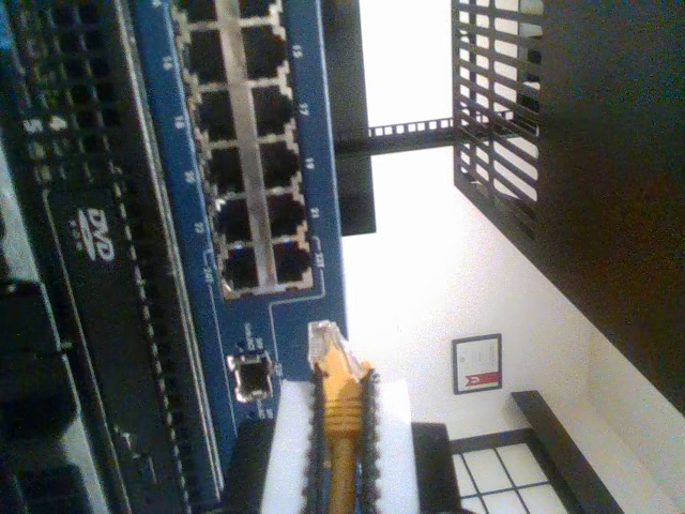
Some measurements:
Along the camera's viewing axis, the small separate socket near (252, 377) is 0.20 meters out.
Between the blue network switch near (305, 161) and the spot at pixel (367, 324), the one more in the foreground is the blue network switch near (305, 161).
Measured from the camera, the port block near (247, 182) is 0.17 meters away.
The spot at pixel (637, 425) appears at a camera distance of 3.64 meters.
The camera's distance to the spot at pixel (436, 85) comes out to 3.11 meters.
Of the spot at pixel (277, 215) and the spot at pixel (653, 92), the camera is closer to the spot at pixel (277, 215).
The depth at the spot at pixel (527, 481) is 3.68 meters.
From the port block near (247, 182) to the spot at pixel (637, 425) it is 3.94 meters.
